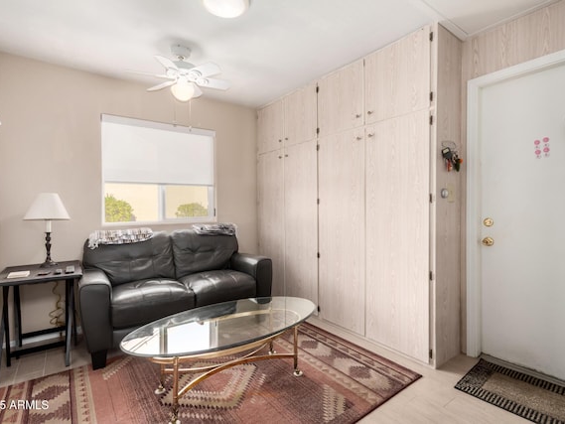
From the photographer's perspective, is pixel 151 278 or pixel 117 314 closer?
pixel 117 314

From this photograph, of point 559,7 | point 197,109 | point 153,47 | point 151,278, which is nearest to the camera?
point 559,7

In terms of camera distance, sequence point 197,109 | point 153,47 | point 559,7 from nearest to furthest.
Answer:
point 559,7 < point 153,47 < point 197,109

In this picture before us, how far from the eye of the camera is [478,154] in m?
2.44

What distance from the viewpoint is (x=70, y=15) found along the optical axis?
2.29 meters

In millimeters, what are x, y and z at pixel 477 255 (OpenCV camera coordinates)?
(1585, 355, 2469)

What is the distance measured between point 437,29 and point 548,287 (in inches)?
80.2

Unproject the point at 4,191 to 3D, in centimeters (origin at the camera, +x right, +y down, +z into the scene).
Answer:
(-245, -18, 287)

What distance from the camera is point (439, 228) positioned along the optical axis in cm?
234

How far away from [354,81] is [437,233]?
1575 mm

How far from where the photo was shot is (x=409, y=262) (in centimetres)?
247

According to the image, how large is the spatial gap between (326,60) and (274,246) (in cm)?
224

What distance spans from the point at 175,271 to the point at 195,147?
5.01 feet

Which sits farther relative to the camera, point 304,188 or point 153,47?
point 304,188

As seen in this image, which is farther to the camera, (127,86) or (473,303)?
(127,86)

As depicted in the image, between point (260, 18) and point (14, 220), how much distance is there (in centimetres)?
276

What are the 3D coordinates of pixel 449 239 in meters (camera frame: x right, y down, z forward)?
(1.33, 0.22, 2.43)

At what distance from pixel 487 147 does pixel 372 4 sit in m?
1.39

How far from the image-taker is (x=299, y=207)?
360cm

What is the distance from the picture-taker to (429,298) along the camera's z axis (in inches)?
92.2

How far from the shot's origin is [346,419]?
5.91 ft

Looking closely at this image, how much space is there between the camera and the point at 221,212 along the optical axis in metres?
4.08

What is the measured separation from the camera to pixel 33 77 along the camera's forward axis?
117 inches
